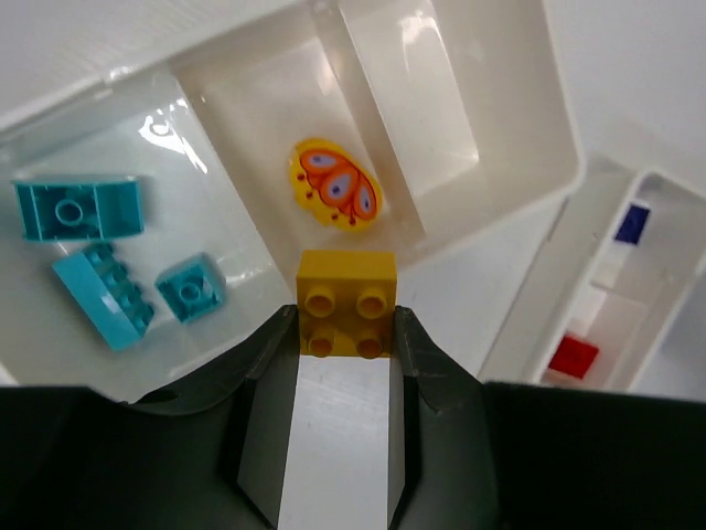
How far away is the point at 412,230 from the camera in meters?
0.263

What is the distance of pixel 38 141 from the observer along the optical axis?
24.5 centimetres

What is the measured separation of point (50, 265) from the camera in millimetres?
263

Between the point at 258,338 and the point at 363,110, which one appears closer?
the point at 258,338

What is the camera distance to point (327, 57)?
0.273 metres

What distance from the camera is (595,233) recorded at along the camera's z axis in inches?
11.92

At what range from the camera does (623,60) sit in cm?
32.1

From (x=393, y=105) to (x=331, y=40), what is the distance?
0.057 metres

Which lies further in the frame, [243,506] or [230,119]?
[230,119]

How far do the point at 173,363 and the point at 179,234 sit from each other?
9.7 centimetres

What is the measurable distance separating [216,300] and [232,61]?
5.91 inches

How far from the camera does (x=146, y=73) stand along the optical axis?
0.254 meters

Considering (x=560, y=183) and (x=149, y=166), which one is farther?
(x=149, y=166)

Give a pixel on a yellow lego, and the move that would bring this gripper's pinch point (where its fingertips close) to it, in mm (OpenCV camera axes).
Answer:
(346,300), offset (4, -7, -13)

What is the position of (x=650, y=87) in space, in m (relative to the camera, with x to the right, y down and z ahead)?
(0.230, -0.141, 0.332)

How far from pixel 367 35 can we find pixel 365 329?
0.706 feet

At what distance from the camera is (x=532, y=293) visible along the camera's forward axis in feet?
1.131

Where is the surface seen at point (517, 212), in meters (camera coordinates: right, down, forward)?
(0.090, -0.031, 0.236)
